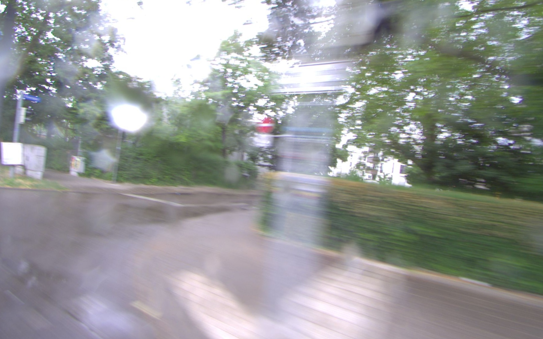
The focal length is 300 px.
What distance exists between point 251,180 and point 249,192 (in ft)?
7.33

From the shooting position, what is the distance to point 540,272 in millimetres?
4732

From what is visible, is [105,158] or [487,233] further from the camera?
[105,158]

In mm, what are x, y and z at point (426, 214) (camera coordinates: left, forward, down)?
(-2892, 5563, 805)

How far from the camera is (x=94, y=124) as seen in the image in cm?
1602

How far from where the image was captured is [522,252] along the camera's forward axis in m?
4.88

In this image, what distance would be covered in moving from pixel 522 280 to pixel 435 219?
151cm

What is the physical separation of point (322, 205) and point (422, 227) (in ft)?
6.45

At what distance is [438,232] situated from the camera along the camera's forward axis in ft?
17.7

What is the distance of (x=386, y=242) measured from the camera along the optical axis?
19.1 ft

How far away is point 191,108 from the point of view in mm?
19274

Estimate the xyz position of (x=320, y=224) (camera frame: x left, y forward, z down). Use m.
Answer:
(-1.07, 6.52, 1.17)

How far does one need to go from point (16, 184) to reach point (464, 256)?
14.4 metres

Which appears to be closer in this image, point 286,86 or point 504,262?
point 286,86

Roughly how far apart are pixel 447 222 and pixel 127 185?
15.0 m

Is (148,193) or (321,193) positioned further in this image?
(148,193)

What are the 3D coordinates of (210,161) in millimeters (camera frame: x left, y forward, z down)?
(4300, 20838, -544)

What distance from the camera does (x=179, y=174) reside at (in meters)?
18.8

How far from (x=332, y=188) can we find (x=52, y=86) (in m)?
22.5

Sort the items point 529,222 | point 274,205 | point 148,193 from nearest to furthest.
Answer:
point 529,222 < point 274,205 < point 148,193

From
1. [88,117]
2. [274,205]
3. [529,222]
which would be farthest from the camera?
[88,117]

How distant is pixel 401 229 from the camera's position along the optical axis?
5709 millimetres

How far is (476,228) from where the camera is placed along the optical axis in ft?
17.1
